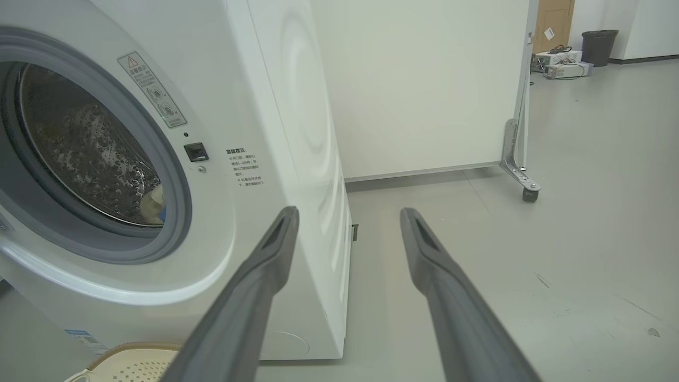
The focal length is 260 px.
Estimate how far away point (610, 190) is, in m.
0.83
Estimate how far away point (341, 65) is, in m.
0.78
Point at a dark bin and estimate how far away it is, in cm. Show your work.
Position in the image: (599, 47)
Endpoints: (599, 30), (599, 66)
Size in the image = 66 - 30 = 36 px
Actual size: about 31.1 cm
Depth = focal length * actual size / size in the image = 260 * 31.1 / 36 = 224.6 cm
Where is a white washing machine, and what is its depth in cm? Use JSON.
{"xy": [297, 105], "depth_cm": 38.4}
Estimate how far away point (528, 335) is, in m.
0.51
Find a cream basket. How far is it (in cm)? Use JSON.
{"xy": [128, 363], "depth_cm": 47.2}
